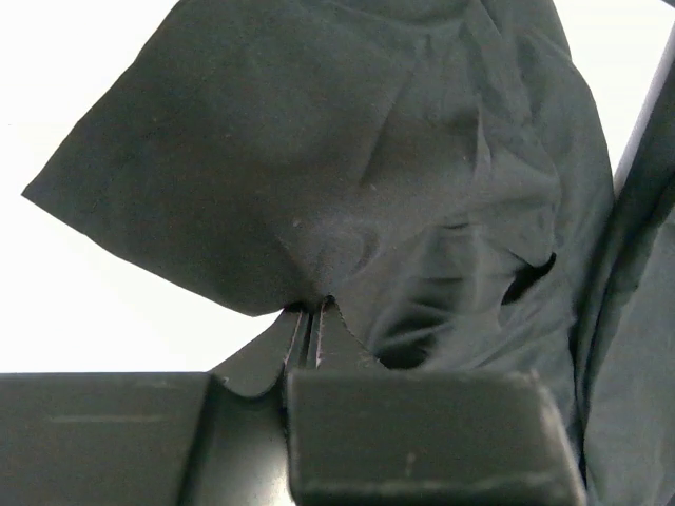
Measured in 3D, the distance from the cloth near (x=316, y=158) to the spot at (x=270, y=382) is 5.5 in.
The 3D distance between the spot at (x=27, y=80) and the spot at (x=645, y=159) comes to 13.0 in.
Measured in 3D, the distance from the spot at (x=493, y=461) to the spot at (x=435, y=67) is 7.8 in.
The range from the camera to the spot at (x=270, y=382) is 2.8 in.
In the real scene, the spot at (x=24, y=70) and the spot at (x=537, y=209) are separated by 10.6 in, point to point.
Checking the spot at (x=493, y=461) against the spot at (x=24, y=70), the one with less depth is the spot at (x=493, y=461).
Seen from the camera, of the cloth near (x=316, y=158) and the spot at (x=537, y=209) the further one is the spot at (x=537, y=209).
